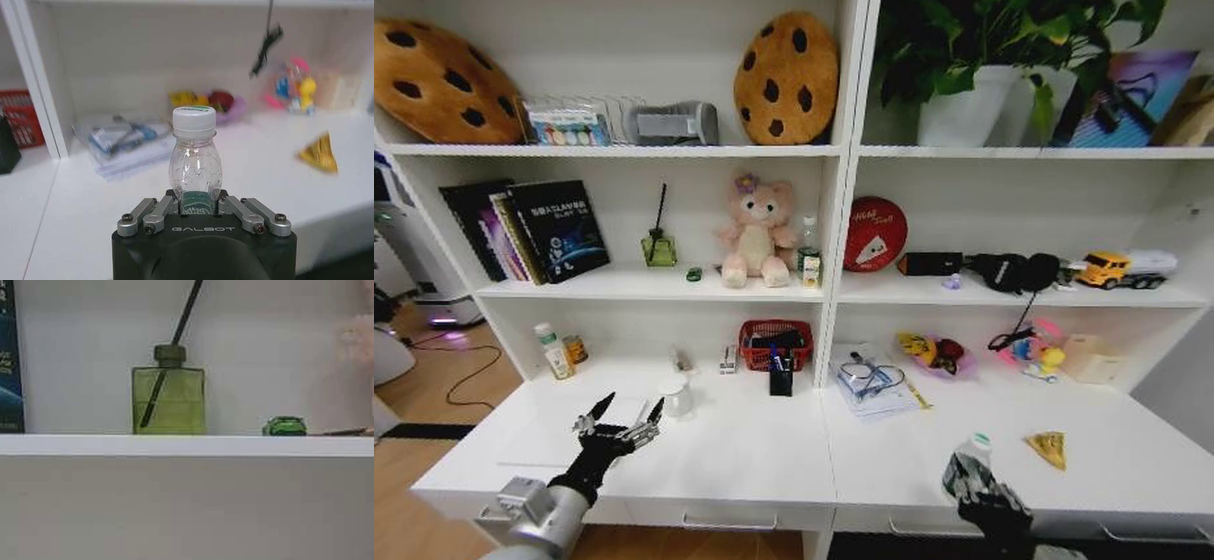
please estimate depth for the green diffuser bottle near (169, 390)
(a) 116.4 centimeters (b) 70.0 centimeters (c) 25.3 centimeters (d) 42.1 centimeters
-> b
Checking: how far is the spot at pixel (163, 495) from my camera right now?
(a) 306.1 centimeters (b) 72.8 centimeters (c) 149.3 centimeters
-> b
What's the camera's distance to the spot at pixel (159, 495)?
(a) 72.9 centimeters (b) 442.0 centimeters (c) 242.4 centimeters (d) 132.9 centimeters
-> a
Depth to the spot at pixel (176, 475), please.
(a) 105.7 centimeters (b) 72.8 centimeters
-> b
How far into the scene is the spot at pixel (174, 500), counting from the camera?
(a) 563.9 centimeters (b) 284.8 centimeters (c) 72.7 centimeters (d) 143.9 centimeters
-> c
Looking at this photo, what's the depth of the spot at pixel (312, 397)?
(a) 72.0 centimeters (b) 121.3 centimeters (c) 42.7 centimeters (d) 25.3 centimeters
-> a
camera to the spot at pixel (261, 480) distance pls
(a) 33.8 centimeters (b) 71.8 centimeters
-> b
